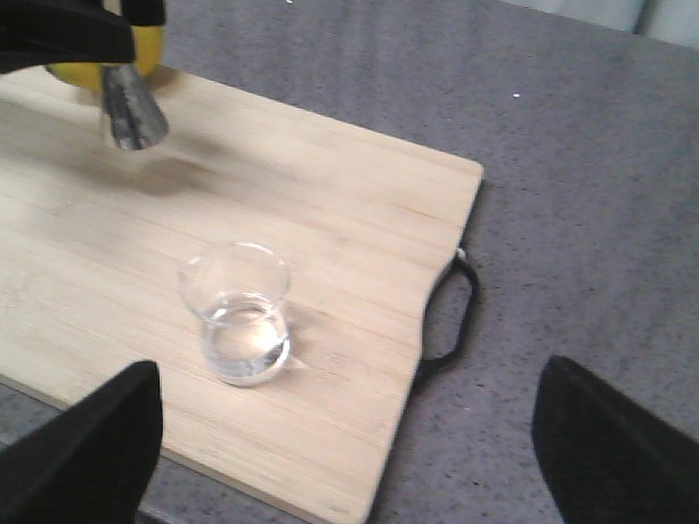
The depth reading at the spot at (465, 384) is 32 centimeters.
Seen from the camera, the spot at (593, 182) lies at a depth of 44 centimeters.
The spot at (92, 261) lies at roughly 34 centimeters from the camera.
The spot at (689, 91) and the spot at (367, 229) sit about 39 centimeters from each other.
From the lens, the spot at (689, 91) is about 54 centimeters away.
